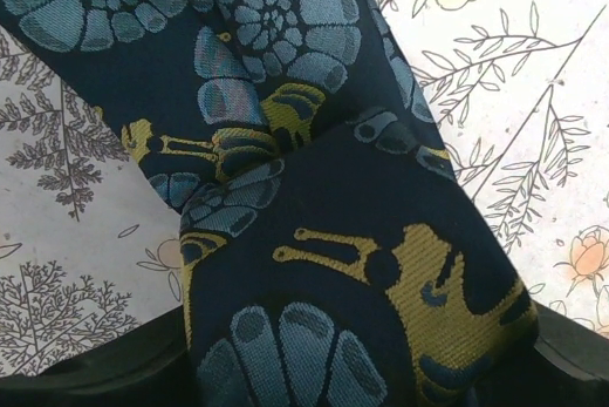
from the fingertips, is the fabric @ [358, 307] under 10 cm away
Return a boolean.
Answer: True
